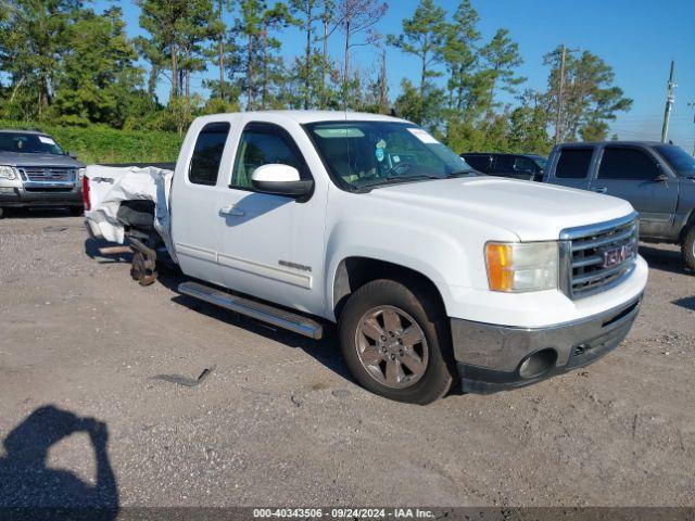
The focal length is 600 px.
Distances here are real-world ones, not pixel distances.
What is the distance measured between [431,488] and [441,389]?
2.54 feet

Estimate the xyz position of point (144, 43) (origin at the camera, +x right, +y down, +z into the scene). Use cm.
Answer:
(-1312, -1404, 3909)

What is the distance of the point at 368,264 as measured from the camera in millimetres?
4172

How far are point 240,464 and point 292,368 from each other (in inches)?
54.4

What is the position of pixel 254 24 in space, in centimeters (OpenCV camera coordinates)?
(-626, -1593, 4069)

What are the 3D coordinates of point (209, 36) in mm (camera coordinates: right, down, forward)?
(-8999, -14574, 39219)

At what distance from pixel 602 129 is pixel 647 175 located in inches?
2050

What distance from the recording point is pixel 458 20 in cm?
4222

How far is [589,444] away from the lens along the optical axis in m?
3.59

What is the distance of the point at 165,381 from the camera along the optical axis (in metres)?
4.44

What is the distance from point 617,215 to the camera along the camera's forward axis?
393 cm

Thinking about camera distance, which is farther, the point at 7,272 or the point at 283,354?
the point at 7,272

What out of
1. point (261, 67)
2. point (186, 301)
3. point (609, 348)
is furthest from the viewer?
point (261, 67)

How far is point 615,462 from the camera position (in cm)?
340

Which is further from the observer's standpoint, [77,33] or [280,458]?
[77,33]

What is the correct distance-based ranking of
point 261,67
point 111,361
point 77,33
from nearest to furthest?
1. point 111,361
2. point 77,33
3. point 261,67

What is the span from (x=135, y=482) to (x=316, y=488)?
3.13 feet

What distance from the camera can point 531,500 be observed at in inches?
120

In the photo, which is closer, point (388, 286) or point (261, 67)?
point (388, 286)

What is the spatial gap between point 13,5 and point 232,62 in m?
14.4

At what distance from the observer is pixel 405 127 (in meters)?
5.22

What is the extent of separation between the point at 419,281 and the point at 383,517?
1.50 m

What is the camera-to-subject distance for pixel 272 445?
3.54 meters
